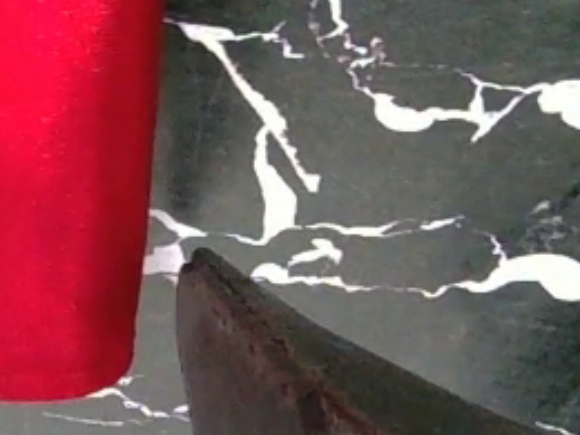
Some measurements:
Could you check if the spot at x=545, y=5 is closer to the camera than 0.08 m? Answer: no
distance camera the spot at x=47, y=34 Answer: 12.5 cm
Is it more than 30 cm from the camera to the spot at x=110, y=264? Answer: no
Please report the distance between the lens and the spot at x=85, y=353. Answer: 15.6 cm
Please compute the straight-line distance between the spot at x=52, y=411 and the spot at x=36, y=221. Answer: 5.6 cm
